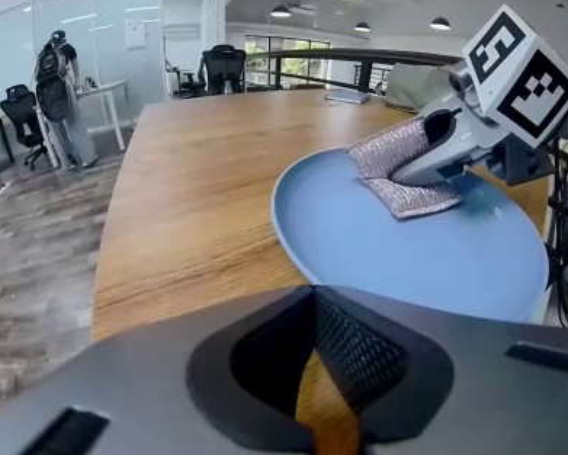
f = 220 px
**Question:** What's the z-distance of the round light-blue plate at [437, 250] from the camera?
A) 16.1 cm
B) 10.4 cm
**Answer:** A

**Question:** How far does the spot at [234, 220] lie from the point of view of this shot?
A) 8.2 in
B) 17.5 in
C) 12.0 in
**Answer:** A

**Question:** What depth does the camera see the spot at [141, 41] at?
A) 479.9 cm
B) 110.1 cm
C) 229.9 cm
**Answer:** C

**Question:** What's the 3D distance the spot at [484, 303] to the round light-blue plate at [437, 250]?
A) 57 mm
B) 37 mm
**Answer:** A

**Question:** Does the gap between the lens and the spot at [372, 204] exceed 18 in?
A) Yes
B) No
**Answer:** B

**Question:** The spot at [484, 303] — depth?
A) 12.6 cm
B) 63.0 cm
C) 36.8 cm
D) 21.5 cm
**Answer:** A

